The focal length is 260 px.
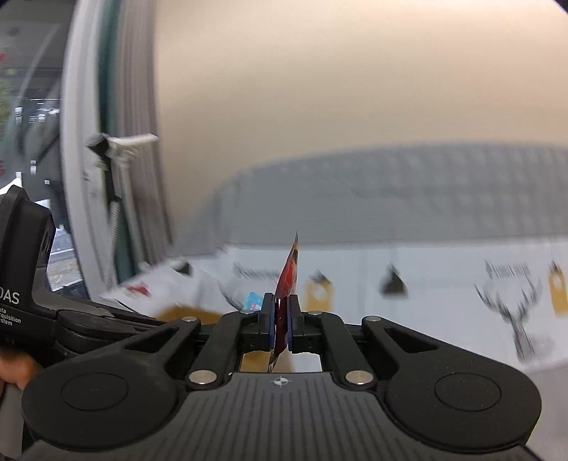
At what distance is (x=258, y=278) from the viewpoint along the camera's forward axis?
2.098ft

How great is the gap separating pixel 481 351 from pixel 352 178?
0.51 m

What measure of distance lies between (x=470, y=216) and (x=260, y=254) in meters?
0.53

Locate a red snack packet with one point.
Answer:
[289,275]

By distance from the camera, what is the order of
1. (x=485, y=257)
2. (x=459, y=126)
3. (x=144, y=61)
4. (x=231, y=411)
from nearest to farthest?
(x=231, y=411)
(x=485, y=257)
(x=459, y=126)
(x=144, y=61)

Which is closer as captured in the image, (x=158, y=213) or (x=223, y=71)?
(x=223, y=71)

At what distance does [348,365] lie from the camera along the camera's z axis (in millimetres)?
62

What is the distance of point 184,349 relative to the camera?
0.07 meters

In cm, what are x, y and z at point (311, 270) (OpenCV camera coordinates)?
(6.2, 6.9, 60.6)

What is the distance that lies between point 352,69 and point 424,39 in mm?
277

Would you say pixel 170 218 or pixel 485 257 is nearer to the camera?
pixel 485 257

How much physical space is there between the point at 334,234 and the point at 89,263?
105.3 cm

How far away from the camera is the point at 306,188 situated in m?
0.69

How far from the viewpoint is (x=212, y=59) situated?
35.04 inches

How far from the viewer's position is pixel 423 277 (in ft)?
1.66

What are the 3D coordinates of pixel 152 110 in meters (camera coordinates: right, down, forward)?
(-0.597, -0.588, 0.992)

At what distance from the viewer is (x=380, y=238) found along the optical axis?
0.58 meters

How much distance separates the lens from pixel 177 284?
1.999 feet
